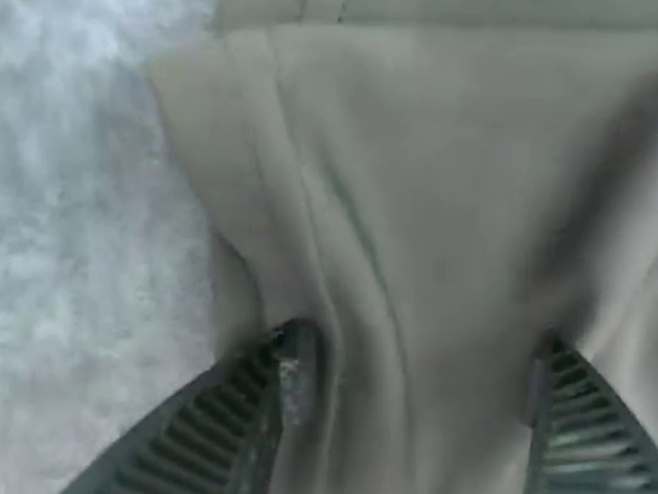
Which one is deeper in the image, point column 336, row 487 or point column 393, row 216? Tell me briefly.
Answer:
Point column 336, row 487 is further.
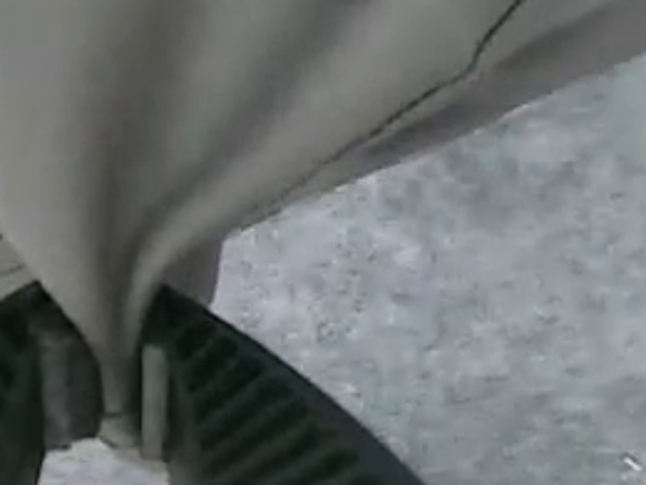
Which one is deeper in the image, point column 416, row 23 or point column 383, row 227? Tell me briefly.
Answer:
Point column 383, row 227 is further.
